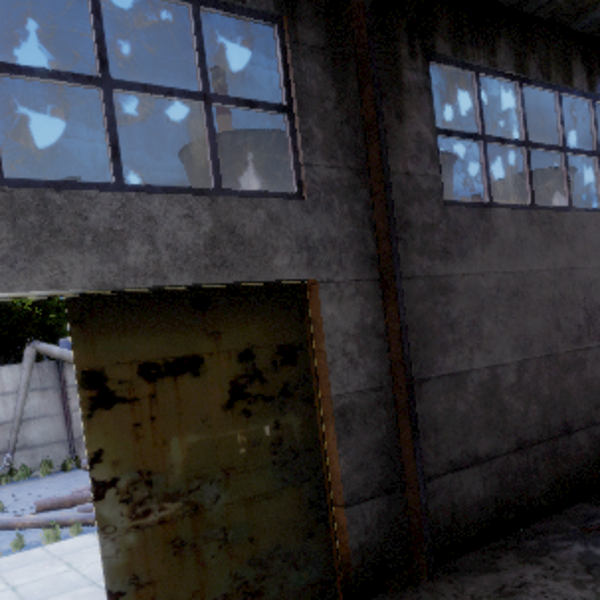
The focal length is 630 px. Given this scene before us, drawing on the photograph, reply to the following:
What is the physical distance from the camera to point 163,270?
6276 millimetres

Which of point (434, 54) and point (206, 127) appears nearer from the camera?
point (206, 127)

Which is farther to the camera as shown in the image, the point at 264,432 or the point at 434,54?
the point at 434,54

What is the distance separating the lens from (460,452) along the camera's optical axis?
28.3ft

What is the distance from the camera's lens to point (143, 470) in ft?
19.9

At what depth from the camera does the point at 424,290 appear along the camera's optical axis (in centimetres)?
858

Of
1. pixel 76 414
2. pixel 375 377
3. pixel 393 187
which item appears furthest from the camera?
pixel 76 414

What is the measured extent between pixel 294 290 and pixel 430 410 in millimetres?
2554

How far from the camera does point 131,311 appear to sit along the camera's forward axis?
246 inches

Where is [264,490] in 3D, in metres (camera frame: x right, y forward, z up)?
(-0.41, 6.88, -2.16)

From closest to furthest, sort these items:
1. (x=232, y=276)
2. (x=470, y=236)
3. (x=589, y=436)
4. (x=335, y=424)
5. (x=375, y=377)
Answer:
(x=232, y=276) < (x=335, y=424) < (x=375, y=377) < (x=470, y=236) < (x=589, y=436)

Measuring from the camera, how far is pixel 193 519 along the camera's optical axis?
630 cm

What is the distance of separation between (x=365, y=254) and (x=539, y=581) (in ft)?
14.7

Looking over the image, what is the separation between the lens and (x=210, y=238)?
6.66 m

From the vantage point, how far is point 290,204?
7.36 meters

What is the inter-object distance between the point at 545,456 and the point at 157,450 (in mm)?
6499

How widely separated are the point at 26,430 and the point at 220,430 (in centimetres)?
1678

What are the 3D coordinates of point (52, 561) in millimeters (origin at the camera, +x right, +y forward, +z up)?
(-4380, 10498, -4633)

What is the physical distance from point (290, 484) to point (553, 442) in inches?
199

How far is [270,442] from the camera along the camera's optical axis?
7.02 meters

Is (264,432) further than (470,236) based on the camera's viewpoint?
No

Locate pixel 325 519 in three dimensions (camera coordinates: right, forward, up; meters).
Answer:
(0.30, 7.34, -2.67)

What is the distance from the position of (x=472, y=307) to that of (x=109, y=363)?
209 inches
